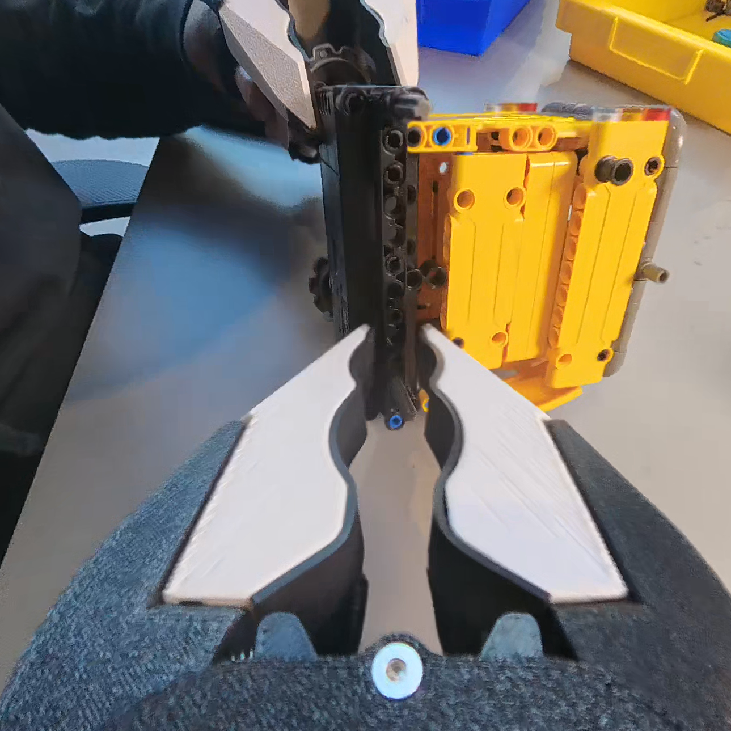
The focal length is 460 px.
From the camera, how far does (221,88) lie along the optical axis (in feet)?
0.973

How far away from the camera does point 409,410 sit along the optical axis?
0.152 meters

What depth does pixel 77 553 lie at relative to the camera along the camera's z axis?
18.9 centimetres

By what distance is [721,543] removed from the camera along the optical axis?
0.544ft

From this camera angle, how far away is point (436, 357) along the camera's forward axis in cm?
11.7

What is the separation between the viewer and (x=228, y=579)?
0.066m

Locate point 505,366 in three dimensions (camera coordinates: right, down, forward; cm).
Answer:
(5.2, 0.1, 16.4)

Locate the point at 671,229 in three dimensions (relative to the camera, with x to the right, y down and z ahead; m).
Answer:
(0.194, -0.085, 0.275)

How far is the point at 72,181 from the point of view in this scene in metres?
0.468

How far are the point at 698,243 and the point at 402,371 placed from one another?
0.783ft

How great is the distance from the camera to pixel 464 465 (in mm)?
83

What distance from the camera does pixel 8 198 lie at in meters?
0.241

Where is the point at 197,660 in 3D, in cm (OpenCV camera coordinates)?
(-2.0, 3.6, 5.7)

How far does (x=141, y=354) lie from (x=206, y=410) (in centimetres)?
5.4
